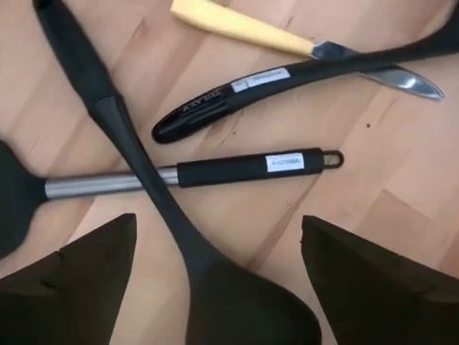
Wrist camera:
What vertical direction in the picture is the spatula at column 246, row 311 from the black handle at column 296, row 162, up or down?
Down.
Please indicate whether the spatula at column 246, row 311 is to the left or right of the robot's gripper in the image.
Right.
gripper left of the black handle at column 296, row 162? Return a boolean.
True
